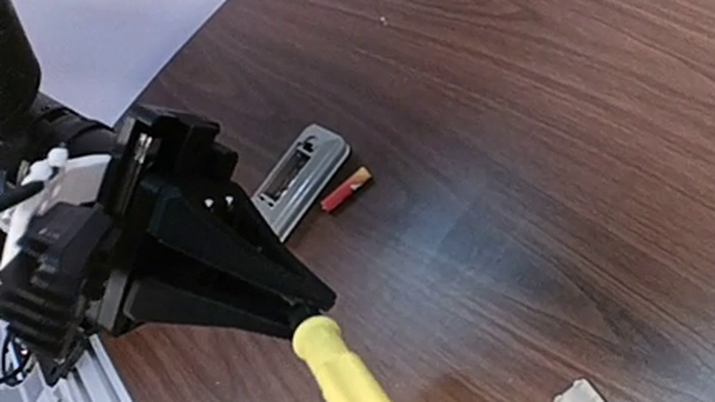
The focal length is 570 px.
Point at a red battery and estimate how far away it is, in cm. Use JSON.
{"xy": [345, 187], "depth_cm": 42.7}
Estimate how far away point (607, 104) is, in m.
0.388
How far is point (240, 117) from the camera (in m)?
0.533
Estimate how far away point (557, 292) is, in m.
0.338
